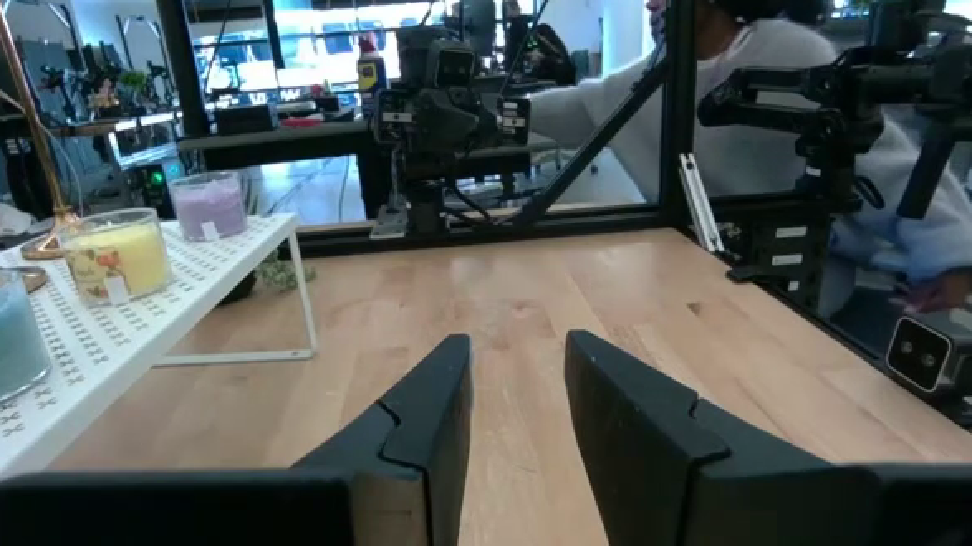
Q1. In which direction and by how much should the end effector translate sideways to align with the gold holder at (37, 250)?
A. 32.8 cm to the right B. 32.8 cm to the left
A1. B. 32.8 cm to the left

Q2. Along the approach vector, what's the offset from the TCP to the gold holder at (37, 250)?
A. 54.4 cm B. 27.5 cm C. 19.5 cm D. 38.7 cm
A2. B. 27.5 cm

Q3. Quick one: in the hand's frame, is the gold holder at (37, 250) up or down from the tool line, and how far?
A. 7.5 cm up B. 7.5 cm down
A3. B. 7.5 cm down

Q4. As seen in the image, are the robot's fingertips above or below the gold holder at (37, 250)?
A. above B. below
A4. B. below

